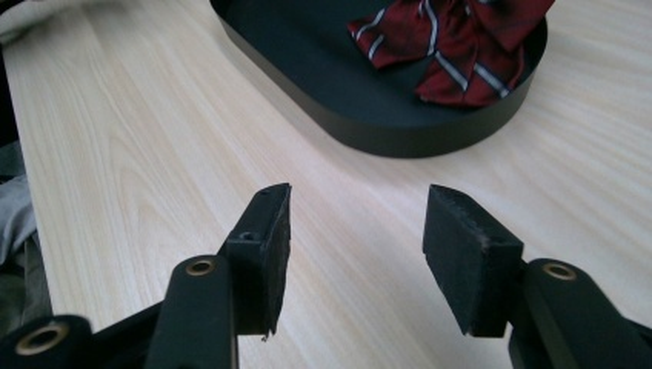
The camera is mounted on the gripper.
> Less than 0.3 meters between the lens and the fabric at pixel (462, 42)? Return JSON.
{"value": true}
> Need depth of point (73, 94) from the camera. Report lengths in m. Return JSON.
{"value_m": 0.309}
> point (249, 326) further than 0.2 meters from cam
Return JSON.
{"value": false}
> Tell me how far into the scene point (595, 57) sits, measured from the camera. Report lengths in m. Return JSON.
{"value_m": 0.205}
> camera to point (305, 339) distance pls
Report lengths in m. Return JSON.
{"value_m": 0.158}
> Range to the tray wall at pixel (429, 139)? Report lengths in m. Return JSON.
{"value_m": 0.178}
> What's the depth of point (100, 151) in this frame? Report lengths in m. Return JSON.
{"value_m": 0.259}
> What's the distance from my viewpoint to point (119, 179)? Report lengths in m. Return JSON.
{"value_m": 0.239}
